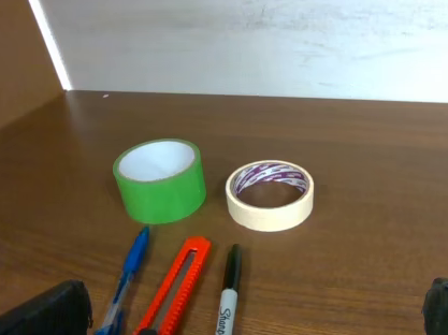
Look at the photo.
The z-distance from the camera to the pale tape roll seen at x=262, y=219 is 329 mm.
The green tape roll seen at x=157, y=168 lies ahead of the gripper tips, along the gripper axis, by 285 mm.
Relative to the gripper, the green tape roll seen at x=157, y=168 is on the left.
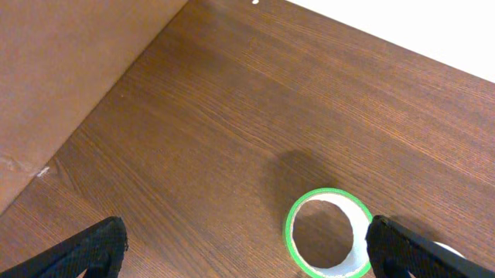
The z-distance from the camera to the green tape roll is 248 mm.
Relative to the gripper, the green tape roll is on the right.
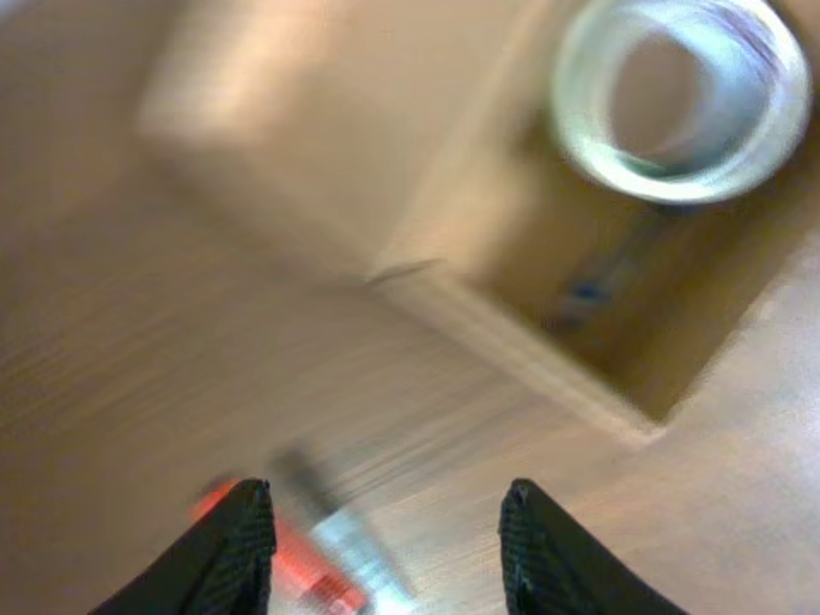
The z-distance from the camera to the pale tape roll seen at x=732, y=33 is 254 mm.
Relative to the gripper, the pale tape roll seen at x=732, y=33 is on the right.
